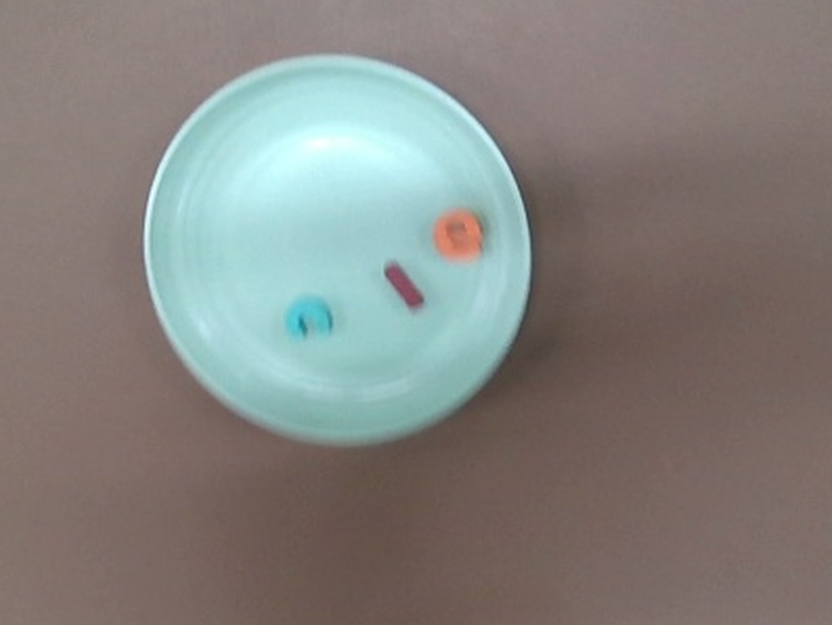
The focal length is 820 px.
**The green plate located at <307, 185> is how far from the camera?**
about 41.6 cm

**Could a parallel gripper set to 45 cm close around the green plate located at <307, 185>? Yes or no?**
yes

